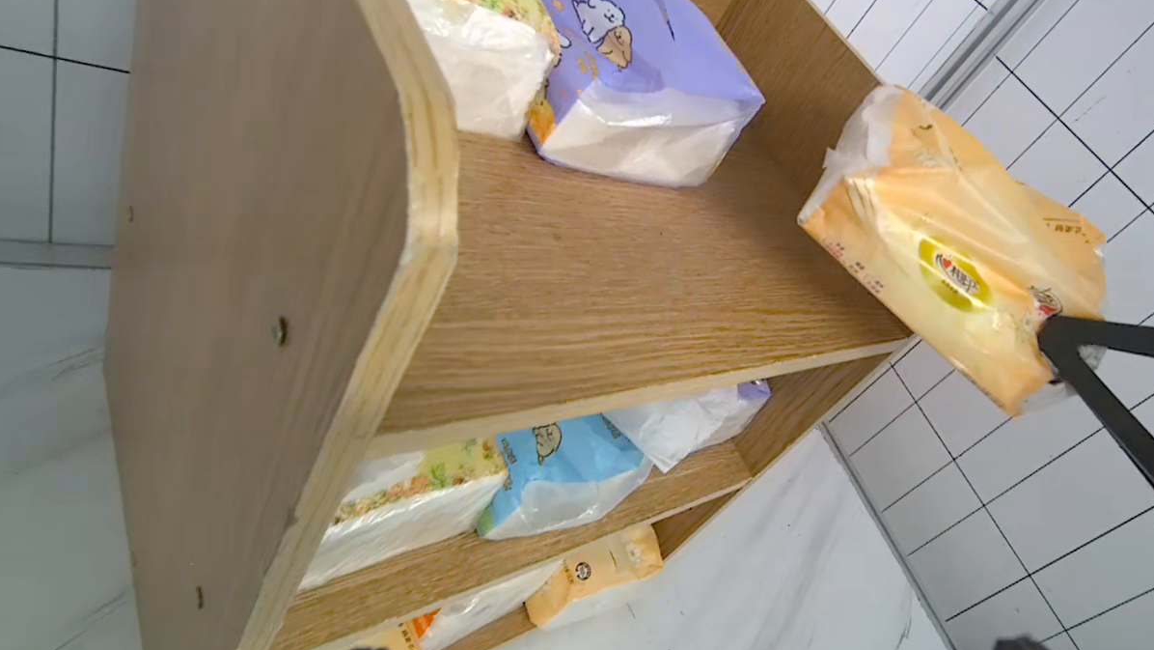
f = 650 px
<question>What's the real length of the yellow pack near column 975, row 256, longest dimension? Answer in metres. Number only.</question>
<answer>0.105</answer>
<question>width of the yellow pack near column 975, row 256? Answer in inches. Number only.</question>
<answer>2.9</answer>
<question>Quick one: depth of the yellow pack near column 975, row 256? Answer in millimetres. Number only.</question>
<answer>260</answer>
